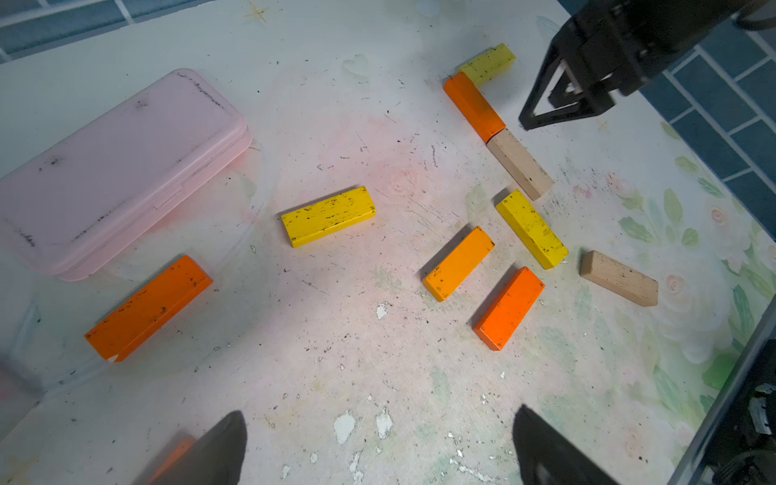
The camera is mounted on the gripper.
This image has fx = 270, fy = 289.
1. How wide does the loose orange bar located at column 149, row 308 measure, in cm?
3.3
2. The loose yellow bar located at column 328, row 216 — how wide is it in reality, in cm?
3.5
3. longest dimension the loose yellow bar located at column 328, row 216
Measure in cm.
8.9
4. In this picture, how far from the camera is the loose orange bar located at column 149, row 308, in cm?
22.0
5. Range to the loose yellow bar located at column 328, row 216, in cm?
26.6
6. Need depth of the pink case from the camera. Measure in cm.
22.6
